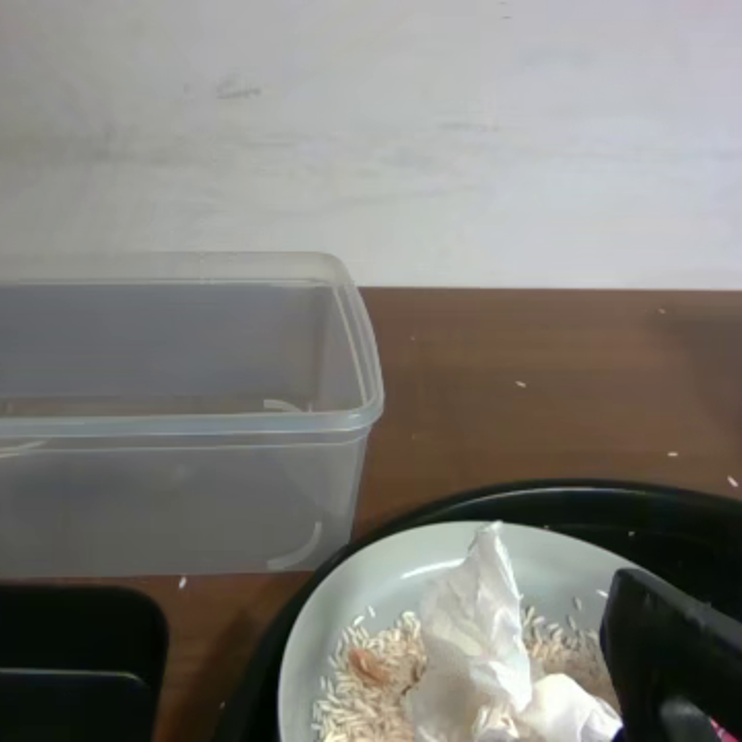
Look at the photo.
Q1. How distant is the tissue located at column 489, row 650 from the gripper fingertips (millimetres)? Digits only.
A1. 154

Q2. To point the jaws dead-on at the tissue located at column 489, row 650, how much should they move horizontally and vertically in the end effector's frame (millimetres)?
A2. 68 to the right, 107 down

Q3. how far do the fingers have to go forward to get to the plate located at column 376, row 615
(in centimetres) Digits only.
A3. 14.5

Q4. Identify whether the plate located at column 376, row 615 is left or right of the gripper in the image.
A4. right

